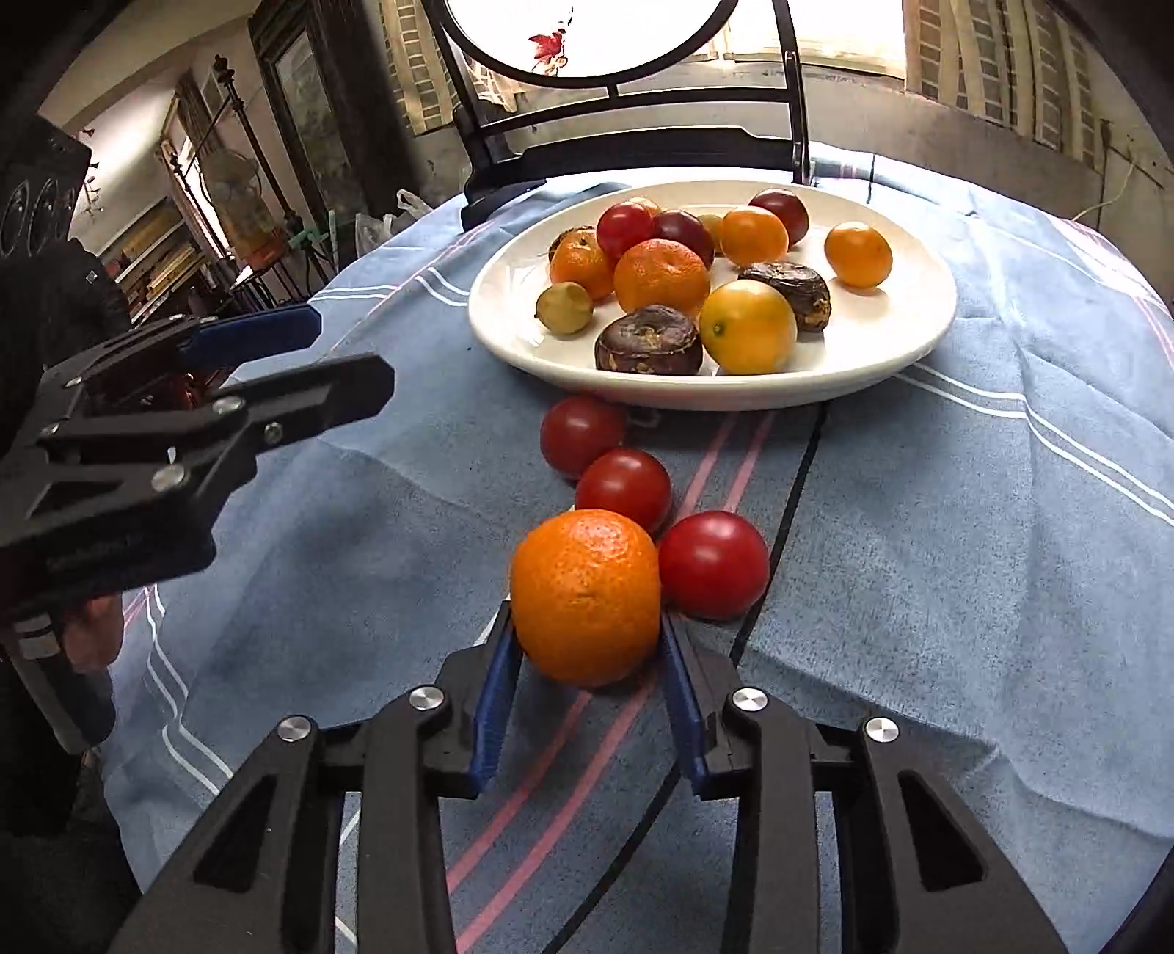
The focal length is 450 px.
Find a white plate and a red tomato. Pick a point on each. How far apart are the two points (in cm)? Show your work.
White plate: pixel (878, 332), depth ≈ 16.5 cm
Red tomato: pixel (715, 561), depth ≈ 11.0 cm
Gap in the image plane ≈ 13.5 cm
Depth gap = 16.5 - 11.0 = 5.5 cm
Total distance = √(gap in the image plane² + depth gap²) = √(13.5² + 5.5²) = 14.6 cm
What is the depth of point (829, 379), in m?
0.120
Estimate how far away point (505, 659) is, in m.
0.097
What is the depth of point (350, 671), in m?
0.137
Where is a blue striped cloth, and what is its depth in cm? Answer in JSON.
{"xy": [972, 581], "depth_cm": 10.3}
